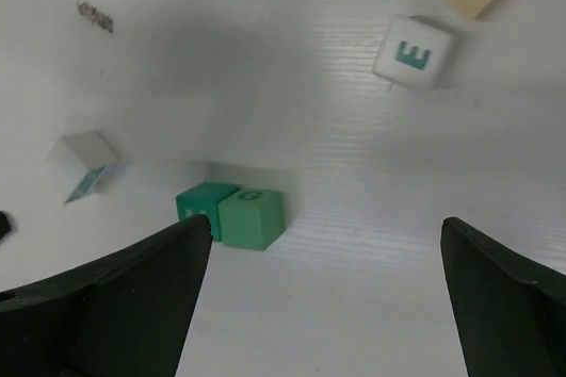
1. From the viewpoint of someone standing in front of the camera but facing away from the lens, on which side, right or left, does the small white block at (409, 61) sit relative to the teal-green cube at (251, 215)?
right
2. Suppose the image is mirrored so that its top and bottom trade places. Is the small white block at (409, 61) then on the left or right side?
right
3. In a Cartesian frame with y pointing up over the image, would subtracting the y of the teal-green cube at (251, 215) from the y of the small white block at (409, 61) give a negative or positive number?
positive
